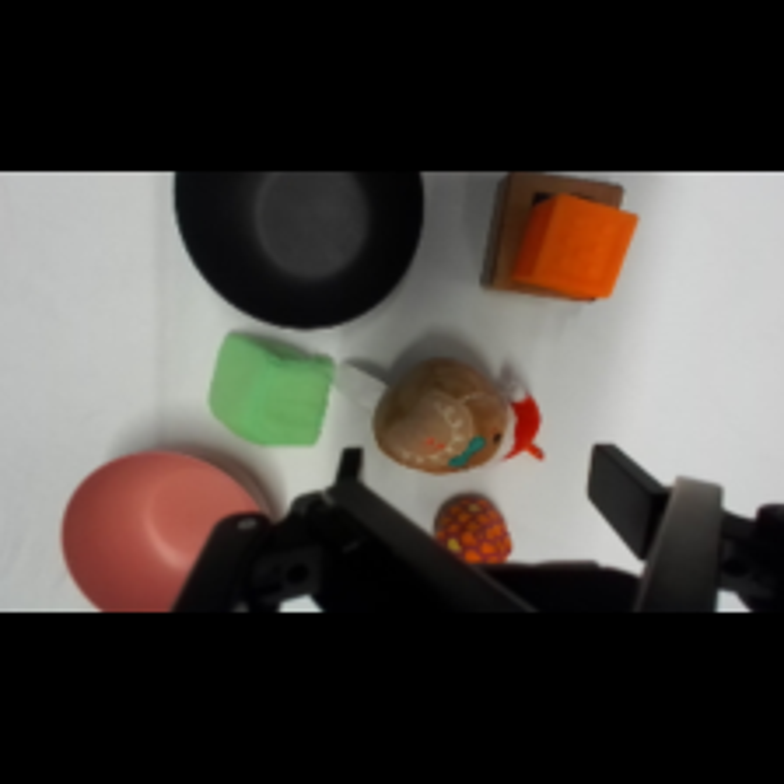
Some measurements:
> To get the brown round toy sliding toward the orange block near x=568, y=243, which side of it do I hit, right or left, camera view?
left
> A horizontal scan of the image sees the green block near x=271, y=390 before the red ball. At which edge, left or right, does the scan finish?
right
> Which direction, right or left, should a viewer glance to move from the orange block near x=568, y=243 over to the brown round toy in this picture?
left
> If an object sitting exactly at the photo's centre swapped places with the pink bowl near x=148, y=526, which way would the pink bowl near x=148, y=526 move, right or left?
right
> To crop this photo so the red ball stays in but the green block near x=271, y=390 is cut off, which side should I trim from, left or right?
left
